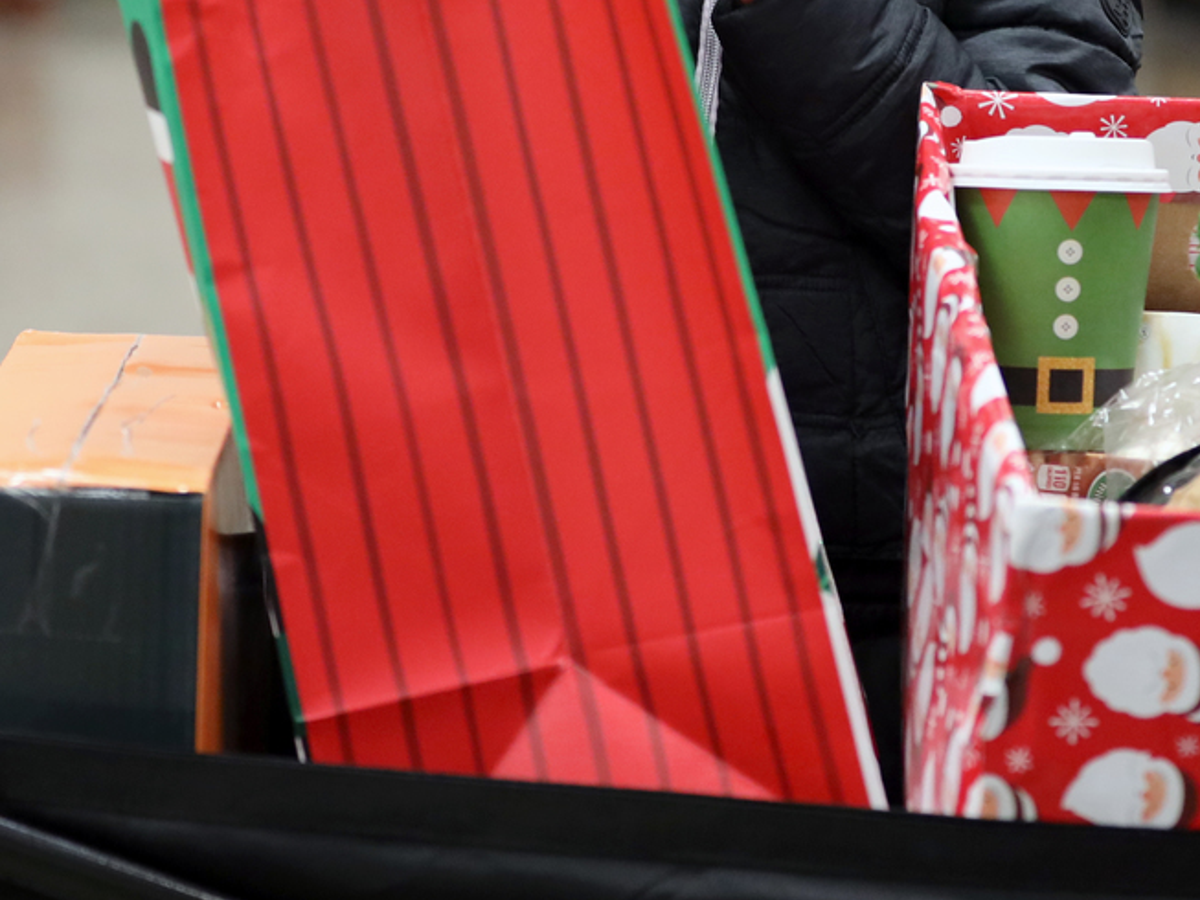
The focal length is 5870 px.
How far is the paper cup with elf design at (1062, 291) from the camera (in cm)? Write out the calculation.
Edges: (1058, 133), (1058, 447)
Actual size: about 12.6 cm
Size in pixels = 447 - 133 = 314 px
Distance from the camera = focal length * actual size / size in pixels = 5870 * 12.6 / 314 = 235.5 cm
